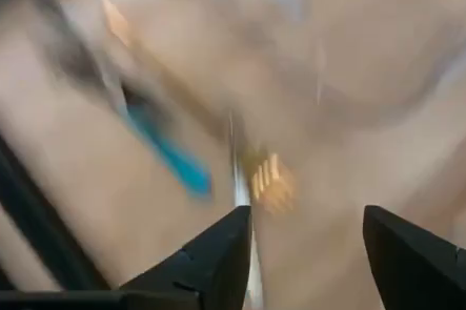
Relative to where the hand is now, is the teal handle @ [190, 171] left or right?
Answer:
left
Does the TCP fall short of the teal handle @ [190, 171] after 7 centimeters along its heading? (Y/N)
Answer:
Y
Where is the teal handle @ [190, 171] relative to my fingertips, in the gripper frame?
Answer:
7.7 centimeters to the left, then 3.6 centimeters down, then 13.6 centimeters forward
